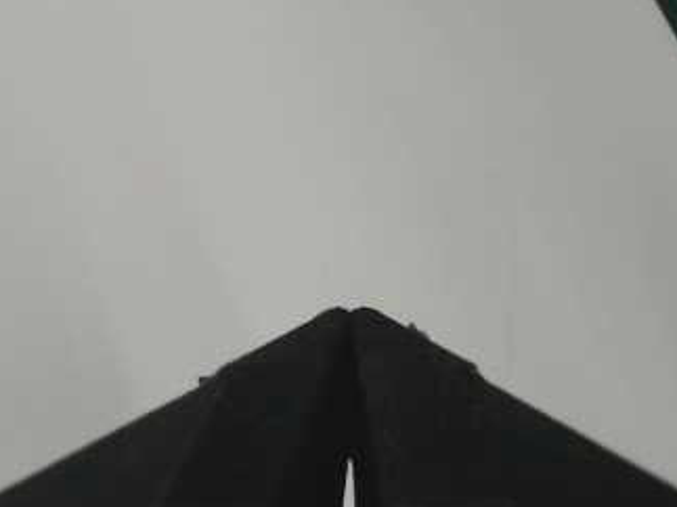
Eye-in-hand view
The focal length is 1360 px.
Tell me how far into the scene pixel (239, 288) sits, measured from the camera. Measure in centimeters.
31.0

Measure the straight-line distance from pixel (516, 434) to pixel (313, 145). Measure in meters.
0.232

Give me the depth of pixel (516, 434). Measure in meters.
0.100

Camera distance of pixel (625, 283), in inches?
12.1

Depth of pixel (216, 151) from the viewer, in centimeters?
32.8

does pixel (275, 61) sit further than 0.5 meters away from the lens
no

